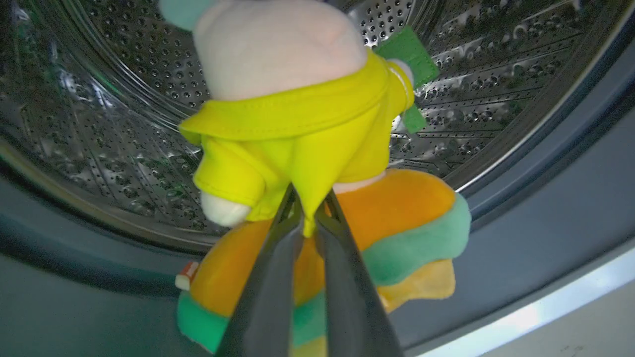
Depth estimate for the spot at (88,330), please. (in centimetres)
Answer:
8.2 centimetres
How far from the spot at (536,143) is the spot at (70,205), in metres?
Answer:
0.278 metres
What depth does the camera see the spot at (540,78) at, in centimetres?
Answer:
18.7 centimetres
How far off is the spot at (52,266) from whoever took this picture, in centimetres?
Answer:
8.5 centimetres
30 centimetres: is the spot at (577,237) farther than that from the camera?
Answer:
No
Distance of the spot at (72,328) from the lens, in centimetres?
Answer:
7.8 centimetres
